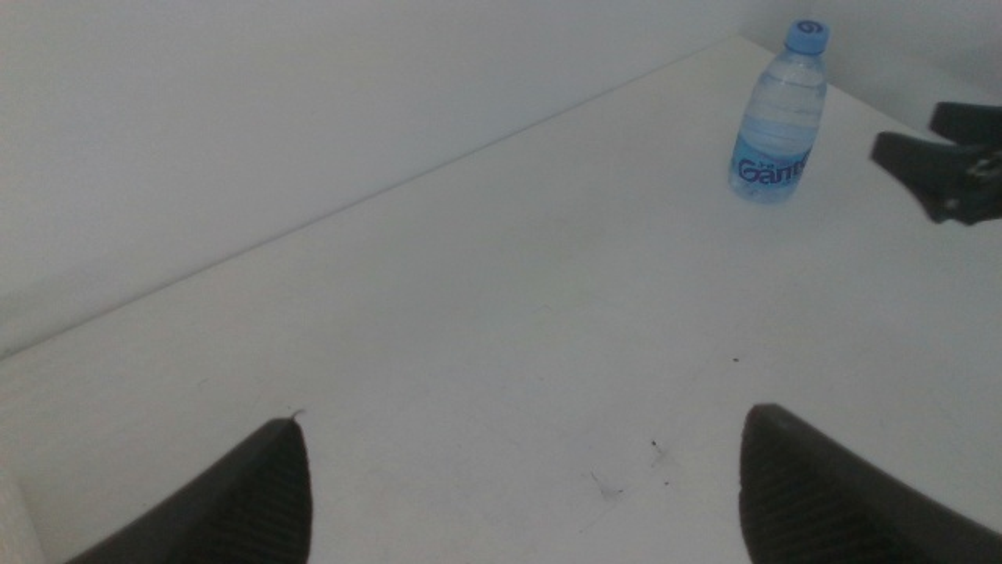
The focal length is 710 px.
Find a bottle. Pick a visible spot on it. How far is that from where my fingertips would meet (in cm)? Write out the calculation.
Where the fingertips would meet: pixel (525, 467), depth ≈ 11.9 cm
Bottle: pixel (777, 133), depth ≈ 60.2 cm
Ahead = object depth − fingertip depth = 60.2 − 11.9 = 48.3 cm
Right of the fingertips ≈ 22.9 cm
Down from the fingertips ≈ -15.6 cm
Total distance = √(ahead² + right² + down²) = √(48.3² + 22.9² + (-15.6)²) = 55.7 cm
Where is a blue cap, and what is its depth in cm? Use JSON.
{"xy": [808, 32], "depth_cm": 55.8}
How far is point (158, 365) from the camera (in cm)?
57.3
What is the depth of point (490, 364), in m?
0.559
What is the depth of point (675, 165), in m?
0.718
